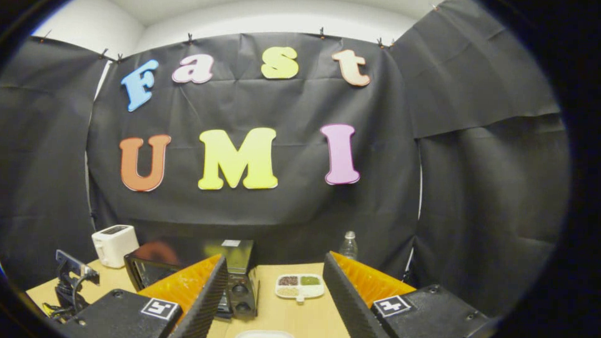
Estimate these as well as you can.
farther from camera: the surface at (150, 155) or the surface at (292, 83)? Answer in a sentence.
Measured from the camera, the farther of the surface at (150, 155) and the surface at (292, 83) is the surface at (292, 83).

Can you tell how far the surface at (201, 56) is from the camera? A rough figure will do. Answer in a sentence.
The photo places the surface at (201, 56) at a depth of 884 millimeters.

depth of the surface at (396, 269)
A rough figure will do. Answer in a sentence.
The surface at (396, 269) sits 864 millimeters from the camera.

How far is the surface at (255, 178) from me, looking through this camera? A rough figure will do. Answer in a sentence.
In this image, the depth of the surface at (255, 178) is roughly 854 millimeters.

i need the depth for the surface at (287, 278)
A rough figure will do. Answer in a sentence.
In camera coordinates, the surface at (287, 278) has a depth of 598 millimeters.

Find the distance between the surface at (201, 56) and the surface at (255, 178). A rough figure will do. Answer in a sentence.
In the real scene, the surface at (201, 56) and the surface at (255, 178) are separated by 877 millimeters, point to point.

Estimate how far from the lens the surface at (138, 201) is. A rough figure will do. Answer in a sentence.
The surface at (138, 201) has a depth from the camera of 717 millimeters.

